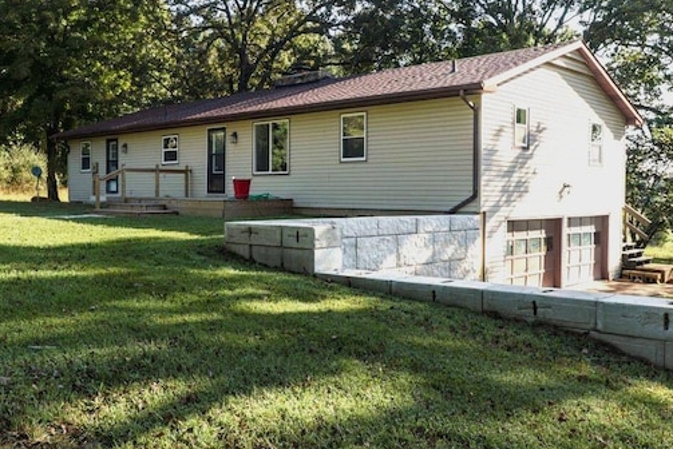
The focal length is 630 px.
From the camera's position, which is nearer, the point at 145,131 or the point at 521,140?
the point at 521,140

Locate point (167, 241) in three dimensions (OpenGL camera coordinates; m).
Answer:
(-2.18, -0.22, -8.05)

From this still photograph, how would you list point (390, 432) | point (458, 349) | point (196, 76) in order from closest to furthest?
point (390, 432) → point (458, 349) → point (196, 76)

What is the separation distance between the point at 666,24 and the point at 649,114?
3029 mm

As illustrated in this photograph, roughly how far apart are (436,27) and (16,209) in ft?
52.9

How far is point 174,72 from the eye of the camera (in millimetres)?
26505

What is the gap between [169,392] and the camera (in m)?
3.26

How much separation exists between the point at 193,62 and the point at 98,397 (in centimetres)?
2515

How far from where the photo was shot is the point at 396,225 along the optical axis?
8.06m

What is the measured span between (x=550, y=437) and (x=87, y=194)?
19.5 m

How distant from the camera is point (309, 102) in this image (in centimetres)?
1349

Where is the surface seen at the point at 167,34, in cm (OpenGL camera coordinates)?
(-695, 786, -2551)

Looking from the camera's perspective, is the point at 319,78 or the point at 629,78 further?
the point at 629,78

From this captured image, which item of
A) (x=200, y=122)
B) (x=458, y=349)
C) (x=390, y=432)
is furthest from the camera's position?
(x=200, y=122)

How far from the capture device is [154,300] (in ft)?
16.4

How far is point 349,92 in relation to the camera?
1338 cm

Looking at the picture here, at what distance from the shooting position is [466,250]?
33.9ft

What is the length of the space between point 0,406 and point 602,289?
13791 millimetres

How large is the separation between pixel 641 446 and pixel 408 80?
34.8 feet

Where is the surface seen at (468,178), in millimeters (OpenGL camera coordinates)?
(2399, 840, -11430)

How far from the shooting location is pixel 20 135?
24.9m

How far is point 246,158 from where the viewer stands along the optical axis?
1532cm
